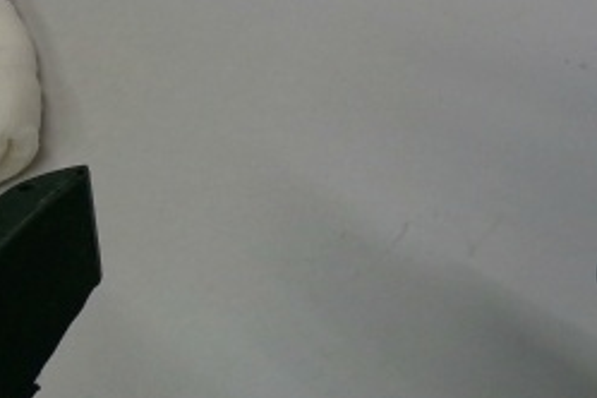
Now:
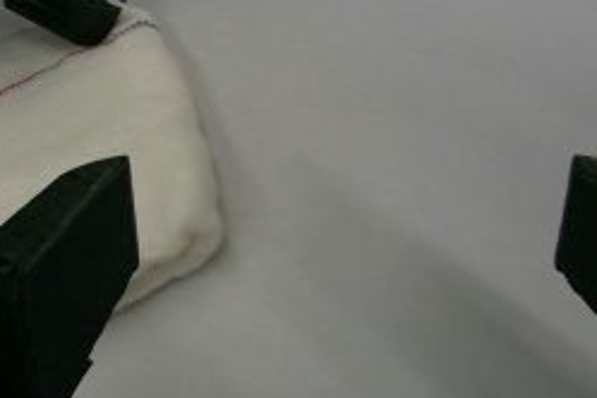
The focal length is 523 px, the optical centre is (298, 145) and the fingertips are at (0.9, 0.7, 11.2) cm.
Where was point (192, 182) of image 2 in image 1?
[9, 105]
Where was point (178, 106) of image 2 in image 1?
[15, 53]
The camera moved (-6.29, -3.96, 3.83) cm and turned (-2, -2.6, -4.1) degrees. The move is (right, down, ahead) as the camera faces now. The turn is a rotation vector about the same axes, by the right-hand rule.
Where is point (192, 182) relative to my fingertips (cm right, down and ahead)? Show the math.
Same point in image 1: (9, 105)
Lens distortion: small
With the camera's turn undone = (9, 105) rotated by (2, 2.6, 4.1) degrees = (42, 68)
Shift in x = 42 − 192 = -150 px
Pixels from centre = 42 − 298 = -256 px
Depth = (focal length × move right − pixels from centre × move ahead) ÷ shift = (523 × (-6.29) − (-256) × 3.83) ÷ (-150) = (-3289.67 − (-980.48)) ÷ (-150) = -2309.19 ÷ (-150) = 15.4 cm
Right of the camera = (x − centre x) × depth ÷ focal length = (192 − 298) × 15.4 ÷ 523 = -3.1 cm
Down from the camera = (y − centre y) × depth ÷ focal length = (182 − 145) × 15.4 ÷ 523 = 1.1 cm
From the fingertips = (right, down, depth) − fingertips = (-3.1, 1.1, 15.4) − (0.9, 0.7, 11.2) = (-4.0, 0.4, 4.2) cm
Between the fingers? no
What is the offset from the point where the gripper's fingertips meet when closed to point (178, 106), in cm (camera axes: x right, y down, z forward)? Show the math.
Same point in image 1: (15, 53)
Lens distortion: small
With the camera's turn undone = (15, 53) rotated by (2, 2.6, 4.1) degrees = (51, 17)
Shift in x = 51 − 178 = -127 px
Pixels from centre = 51 − 298 = -247 px
Depth = (focal length × move right − pixels from centre × move ahead) ÷ shift = (523 × (-6.29) − (-247) × 3.83) ÷ (-127) = (-3289.67 − (-946.01)) ÷ (-127) = -2343.66 ÷ (-127) = 18.5 cm
Right of the camera = (x − centre x) × depth ÷ focal length = (178 − 298) × 18.5 ÷ 523 = -4.2 cm
Down from the camera = (y − centre y) × depth ÷ focal length = (106 − 145) × 18.5 ÷ 523 = -1.4 cm
From the fingertips = (right, down, depth) − fingertips = (-4.2, -1.4, 18.5) − (0.9, 0.7, 11.2) = (-5.1, -2.1, 7.3) cm
Between the fingers? no
